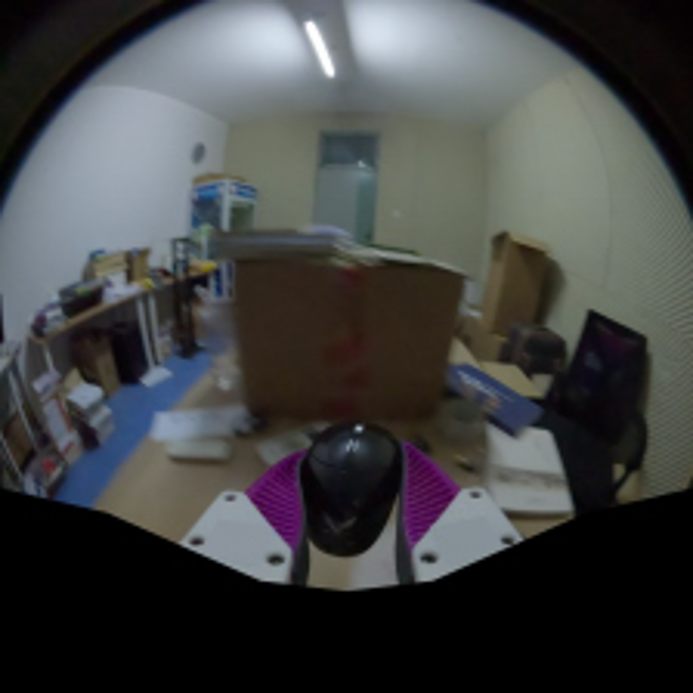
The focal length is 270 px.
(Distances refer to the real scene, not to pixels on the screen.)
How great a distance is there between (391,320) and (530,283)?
1.93 m

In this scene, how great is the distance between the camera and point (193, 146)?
2420mm

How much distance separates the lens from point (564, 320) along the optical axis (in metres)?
1.52

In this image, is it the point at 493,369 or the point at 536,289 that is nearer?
the point at 493,369

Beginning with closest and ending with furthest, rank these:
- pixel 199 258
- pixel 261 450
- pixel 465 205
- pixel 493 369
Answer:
pixel 261 450
pixel 493 369
pixel 199 258
pixel 465 205

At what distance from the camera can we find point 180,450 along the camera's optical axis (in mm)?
393

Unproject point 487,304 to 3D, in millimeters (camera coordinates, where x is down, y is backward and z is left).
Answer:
(-359, -2129, -1227)

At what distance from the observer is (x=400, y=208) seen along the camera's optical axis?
3300 mm

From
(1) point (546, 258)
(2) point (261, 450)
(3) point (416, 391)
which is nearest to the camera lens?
(2) point (261, 450)

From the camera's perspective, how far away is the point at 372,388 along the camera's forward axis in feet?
1.72

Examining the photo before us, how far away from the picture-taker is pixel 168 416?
0.49 m

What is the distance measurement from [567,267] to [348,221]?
2.82m

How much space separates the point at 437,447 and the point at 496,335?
5.942 ft

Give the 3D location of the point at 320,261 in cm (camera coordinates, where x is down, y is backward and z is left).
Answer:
(-14.0, -43.3, 4.4)

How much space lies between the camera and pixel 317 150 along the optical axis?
3116mm

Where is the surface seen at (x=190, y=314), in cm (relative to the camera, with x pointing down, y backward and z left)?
(-31.4, -234.8, 155.1)

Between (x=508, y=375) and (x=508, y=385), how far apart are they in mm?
122

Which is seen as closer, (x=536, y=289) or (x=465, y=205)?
(x=536, y=289)

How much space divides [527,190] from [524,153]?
0.49m

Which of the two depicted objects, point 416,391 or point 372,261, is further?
point 416,391

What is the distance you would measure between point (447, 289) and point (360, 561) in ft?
1.49

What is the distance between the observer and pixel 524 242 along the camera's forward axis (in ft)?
5.24

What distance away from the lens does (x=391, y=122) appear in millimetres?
2839
